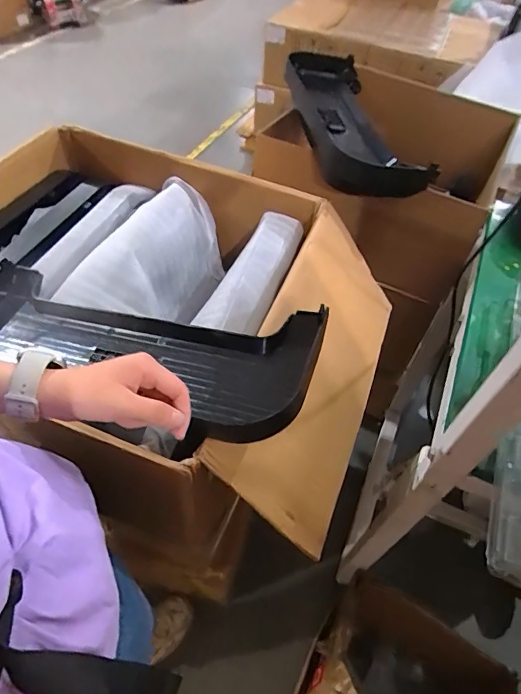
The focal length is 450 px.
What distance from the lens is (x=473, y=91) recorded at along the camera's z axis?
161.9 centimetres

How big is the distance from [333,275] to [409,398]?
766 millimetres

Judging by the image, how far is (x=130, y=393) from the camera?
37.0 cm

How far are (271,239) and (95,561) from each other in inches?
21.80

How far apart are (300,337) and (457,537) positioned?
1.003 metres

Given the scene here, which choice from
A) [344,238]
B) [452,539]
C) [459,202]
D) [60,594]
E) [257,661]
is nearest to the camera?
[60,594]

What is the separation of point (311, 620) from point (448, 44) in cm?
197.9

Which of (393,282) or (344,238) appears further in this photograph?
(393,282)

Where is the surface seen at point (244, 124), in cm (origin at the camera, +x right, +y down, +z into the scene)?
(-8.6, -117.3, 234.9)

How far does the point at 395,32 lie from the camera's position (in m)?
1.815

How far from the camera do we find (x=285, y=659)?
1.049 meters

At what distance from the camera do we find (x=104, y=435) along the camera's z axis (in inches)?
18.96

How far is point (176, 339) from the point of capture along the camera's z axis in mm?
570

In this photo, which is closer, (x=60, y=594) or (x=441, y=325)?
(x=60, y=594)

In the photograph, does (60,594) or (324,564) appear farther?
(324,564)

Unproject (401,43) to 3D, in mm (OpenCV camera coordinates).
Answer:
(557, -1198, 1759)

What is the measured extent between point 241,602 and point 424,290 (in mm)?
915

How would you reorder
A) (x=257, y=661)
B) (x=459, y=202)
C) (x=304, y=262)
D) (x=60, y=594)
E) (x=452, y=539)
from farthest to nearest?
1. (x=452, y=539)
2. (x=257, y=661)
3. (x=459, y=202)
4. (x=304, y=262)
5. (x=60, y=594)

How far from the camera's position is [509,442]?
0.527 metres

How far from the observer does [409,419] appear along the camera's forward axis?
1355mm

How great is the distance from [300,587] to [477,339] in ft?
2.747

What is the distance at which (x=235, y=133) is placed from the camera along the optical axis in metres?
2.457

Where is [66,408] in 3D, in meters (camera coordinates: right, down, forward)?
(-0.157, 0.050, 0.363)
